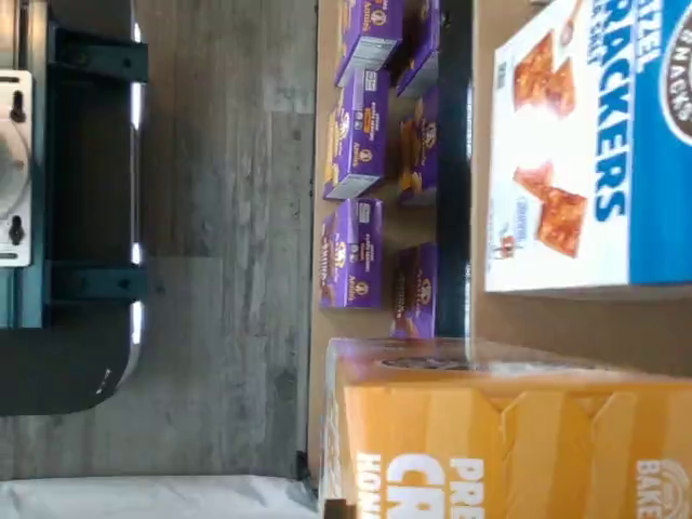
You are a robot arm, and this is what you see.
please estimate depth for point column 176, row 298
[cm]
104.0 centimeters
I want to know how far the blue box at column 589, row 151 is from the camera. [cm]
27.3 centimeters
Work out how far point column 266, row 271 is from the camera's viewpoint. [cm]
107.3 centimeters
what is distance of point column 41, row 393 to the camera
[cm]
68.0 centimeters
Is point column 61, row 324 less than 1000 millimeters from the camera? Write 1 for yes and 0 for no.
1
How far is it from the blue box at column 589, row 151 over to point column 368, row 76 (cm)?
61.0 centimeters
